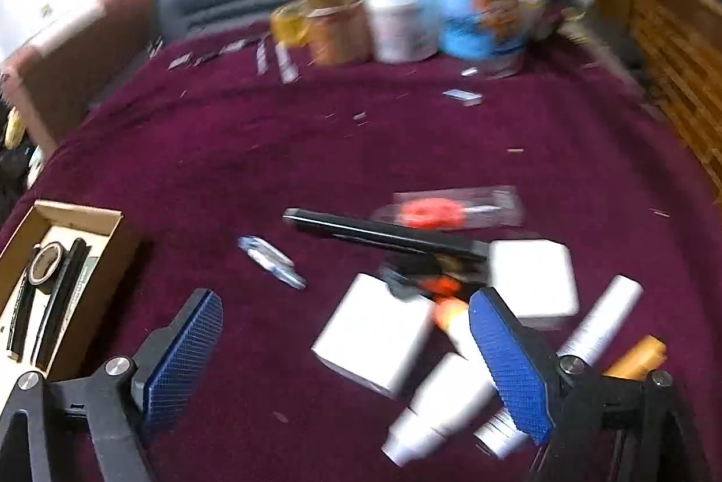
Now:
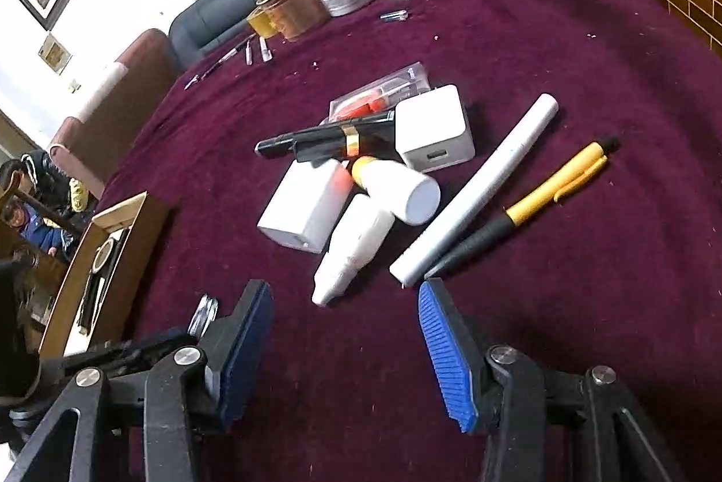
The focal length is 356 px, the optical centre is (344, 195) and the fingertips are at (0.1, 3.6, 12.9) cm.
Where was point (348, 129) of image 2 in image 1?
[443, 260]
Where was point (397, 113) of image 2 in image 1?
[494, 254]
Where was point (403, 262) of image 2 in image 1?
[494, 431]
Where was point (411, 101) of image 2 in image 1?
[513, 246]
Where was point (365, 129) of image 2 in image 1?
[463, 265]
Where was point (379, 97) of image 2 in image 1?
[460, 212]
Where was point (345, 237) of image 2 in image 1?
[437, 403]
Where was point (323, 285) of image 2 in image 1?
[402, 442]
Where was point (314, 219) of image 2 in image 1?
[399, 371]
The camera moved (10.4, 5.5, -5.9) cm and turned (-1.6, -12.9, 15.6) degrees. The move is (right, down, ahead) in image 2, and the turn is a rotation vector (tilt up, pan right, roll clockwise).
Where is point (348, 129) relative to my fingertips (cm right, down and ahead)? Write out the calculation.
Same point in image 1: (443, 260)
Lens distortion: small
Without the rotation = (443, 260) rotated by (1.6, 12.9, -15.6) degrees = (550, 213)
Shift in x = 550 - 348 = 202 px
Pixels from centre = 550 - 344 = 206 px
Depth = (focal length * move right - pixels from centre * move ahead) / shift = (356 * 10.4 - 206 * (-5.9)) / 202 = (3702.4 - (-1215.4)) / 202 = 4917.8 / 202 = 24.3 cm
Right of the camera = (x - centre x) * depth / focal length = (348 - 344) * 24.3 / 356 = 0.3 cm
Down from the camera = (y - centre y) * depth / focal length = (129 - 195) * 24.3 / 356 = -4.5 cm
Offset = (right, down, depth) - fingertips = (0.3, -4.5, 24.3) - (0.1, 3.6, 12.9) = (0.2, -8.1, 11.4) cm
Between the fingers? no
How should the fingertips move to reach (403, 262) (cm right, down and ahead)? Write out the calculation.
Same point in image 1: (494, 431)
Lens distortion: too large to triangulate
Estimated depth ≈ 17.3 cm
Right of the camera = (x - centre x) * depth / focal length = (403 - 344) * 17.3 / 356 = 2.9 cm
Down from the camera = (y - centre y) * depth / focal length = (262 - 195) * 17.3 / 356 = 3.3 cm
Offset = (right, down, depth) - fingertips = (2.9, 3.3, 17.3) - (0.1, 3.6, 12.9) = (2.8, -0.3, 4.4) cm
Between the fingers? no
